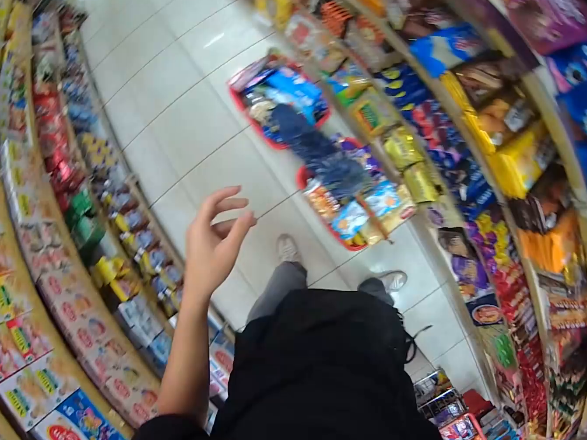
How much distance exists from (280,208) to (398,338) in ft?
2.98

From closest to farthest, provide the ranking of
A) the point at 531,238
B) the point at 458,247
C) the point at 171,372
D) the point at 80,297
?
1. the point at 171,372
2. the point at 531,238
3. the point at 80,297
4. the point at 458,247

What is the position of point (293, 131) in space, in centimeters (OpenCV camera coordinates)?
(0.0, -31.3, 92.6)

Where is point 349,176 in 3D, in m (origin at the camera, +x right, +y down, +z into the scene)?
(0.164, -0.130, 0.784)

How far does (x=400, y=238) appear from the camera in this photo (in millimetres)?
1220

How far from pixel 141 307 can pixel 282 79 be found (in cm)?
97.0

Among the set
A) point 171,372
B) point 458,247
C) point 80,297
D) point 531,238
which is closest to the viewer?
point 171,372

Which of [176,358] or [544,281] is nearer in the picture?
[176,358]

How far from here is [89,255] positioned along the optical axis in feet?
2.64

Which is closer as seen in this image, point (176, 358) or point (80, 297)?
point (176, 358)

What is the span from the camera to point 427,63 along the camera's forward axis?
0.46 metres

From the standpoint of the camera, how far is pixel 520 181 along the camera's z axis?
38.2 centimetres

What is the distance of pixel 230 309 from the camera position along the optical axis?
1217mm

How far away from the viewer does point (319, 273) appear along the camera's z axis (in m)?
1.23

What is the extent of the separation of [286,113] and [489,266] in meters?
0.87

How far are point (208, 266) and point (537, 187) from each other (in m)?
0.61

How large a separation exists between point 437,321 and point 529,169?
963 mm

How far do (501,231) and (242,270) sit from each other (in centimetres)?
107.0

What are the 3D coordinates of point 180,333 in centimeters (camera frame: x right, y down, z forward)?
(-13.8, 13.6, 28.8)

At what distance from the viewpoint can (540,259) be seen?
41.2cm

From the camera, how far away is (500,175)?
0.44 m

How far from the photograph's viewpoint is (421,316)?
43.70 inches
